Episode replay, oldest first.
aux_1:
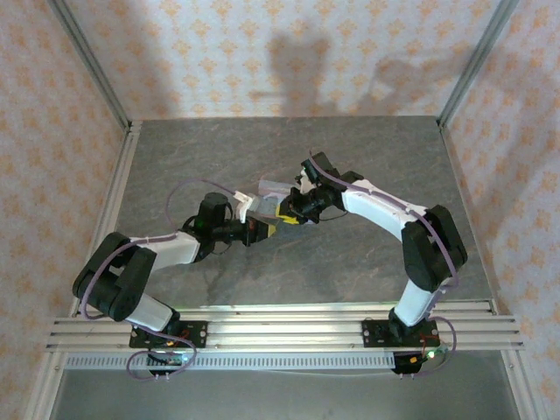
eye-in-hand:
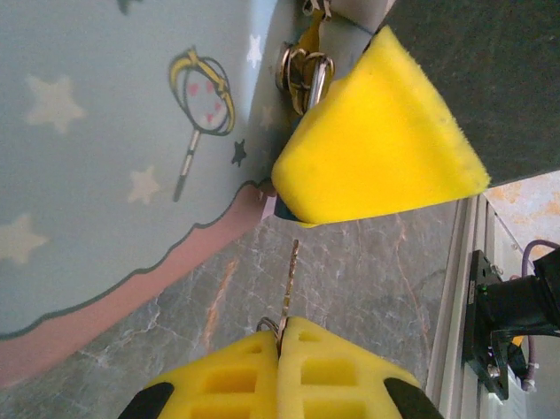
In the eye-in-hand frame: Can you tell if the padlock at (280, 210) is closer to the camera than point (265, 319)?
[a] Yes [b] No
[a] Yes
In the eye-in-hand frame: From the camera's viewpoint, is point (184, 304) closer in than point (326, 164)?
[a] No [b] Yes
[a] No
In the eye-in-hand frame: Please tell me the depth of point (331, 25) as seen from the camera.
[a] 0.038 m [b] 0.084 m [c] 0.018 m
[b] 0.084 m
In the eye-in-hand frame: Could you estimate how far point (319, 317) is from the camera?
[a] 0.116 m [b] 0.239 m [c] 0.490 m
[b] 0.239 m
